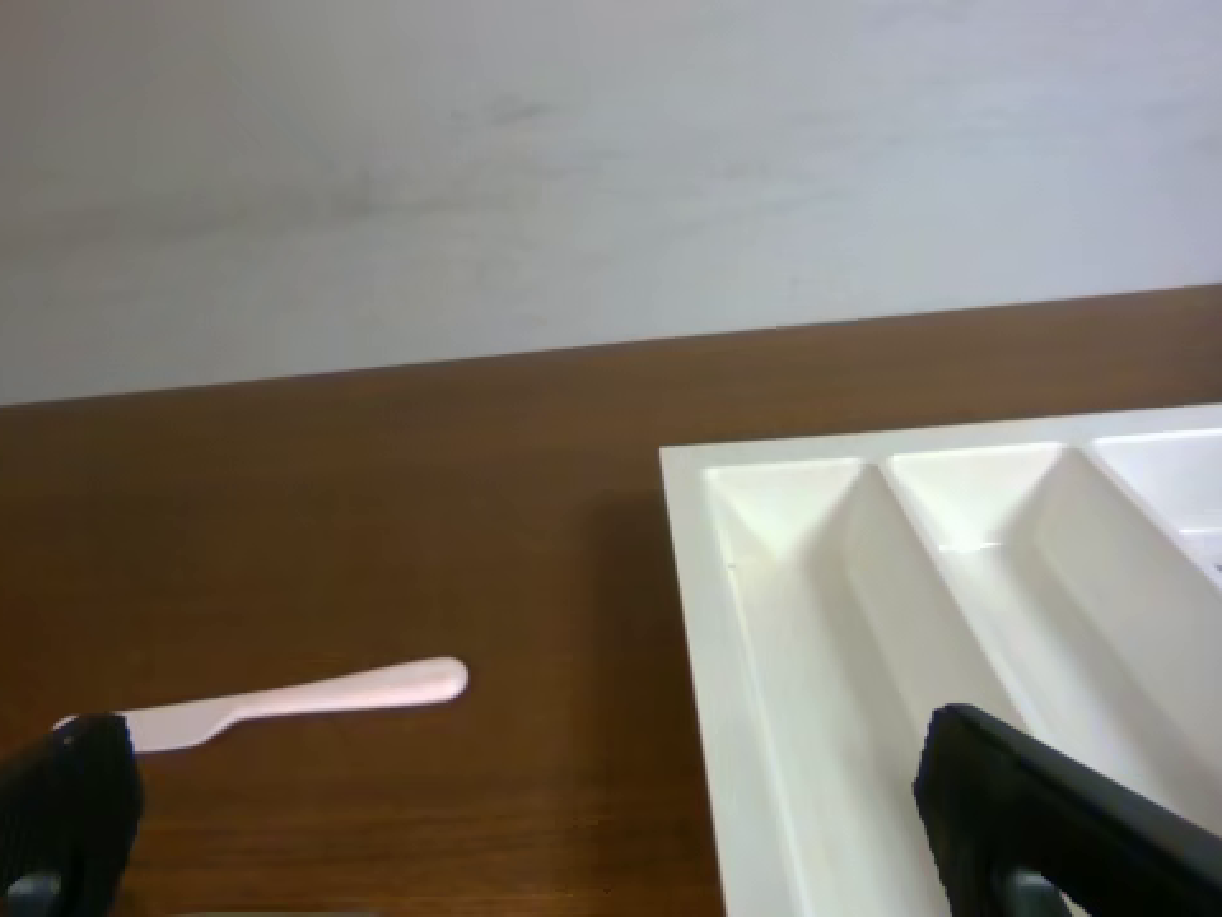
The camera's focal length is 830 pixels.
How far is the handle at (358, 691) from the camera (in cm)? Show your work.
Real span ≈ 9.3 cm
Opposite edges: (236, 709), (465, 676)
Span in pixels = sqrt((465 - 236)^2 + (709 - 676)^2) = 231 px
Depth = focal length * real span / span in pixels = 830 * 9.3 / 231 = 33.4 cm
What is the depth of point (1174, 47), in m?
0.51
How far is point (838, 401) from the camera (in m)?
0.49
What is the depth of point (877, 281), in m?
0.58
